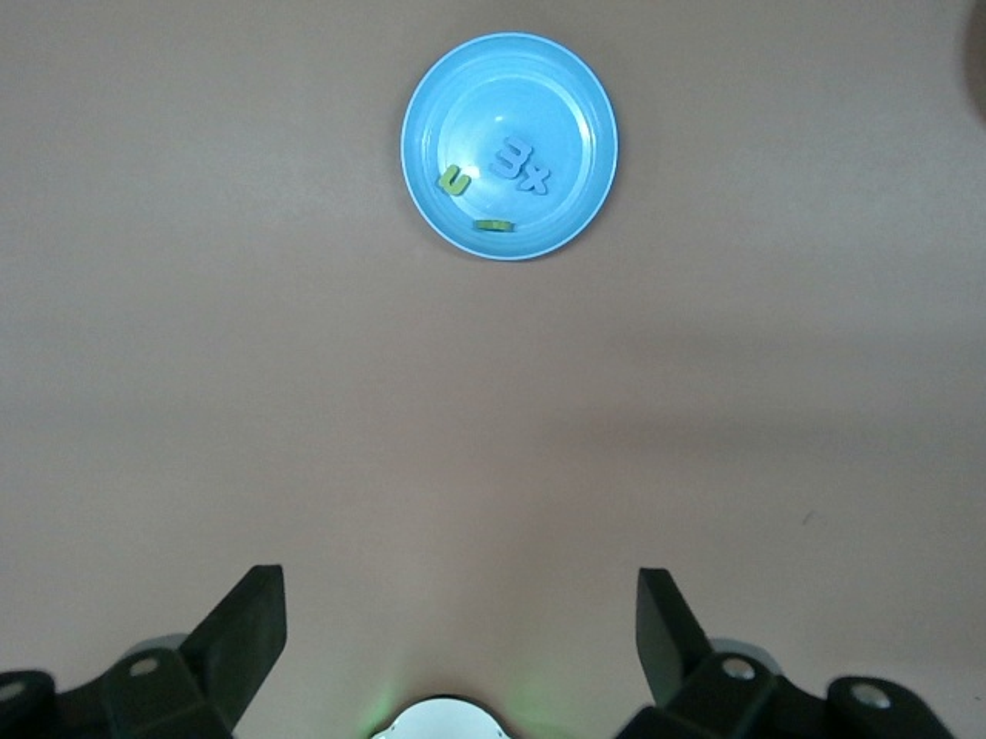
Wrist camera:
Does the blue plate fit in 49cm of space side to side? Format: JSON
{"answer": true}

